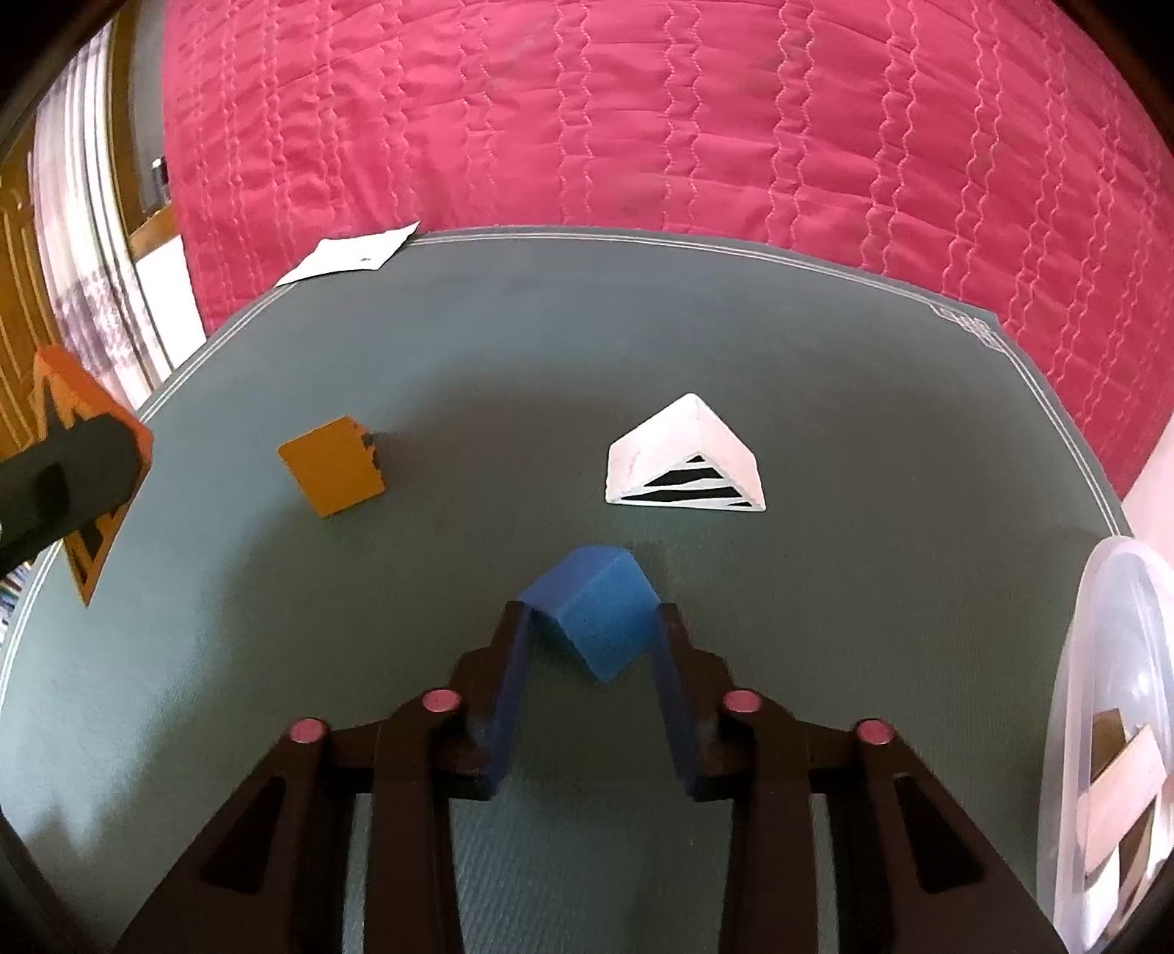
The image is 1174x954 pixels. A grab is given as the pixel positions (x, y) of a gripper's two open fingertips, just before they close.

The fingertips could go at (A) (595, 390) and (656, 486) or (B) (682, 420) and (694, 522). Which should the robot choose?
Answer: B

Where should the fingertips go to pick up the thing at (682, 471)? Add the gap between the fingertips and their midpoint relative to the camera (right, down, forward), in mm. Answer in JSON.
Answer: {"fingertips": [[638, 415], [721, 530]], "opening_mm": 63, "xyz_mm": [32, -11, 164]}

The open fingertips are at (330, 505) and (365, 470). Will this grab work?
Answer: No

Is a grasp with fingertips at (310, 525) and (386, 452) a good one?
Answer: Yes

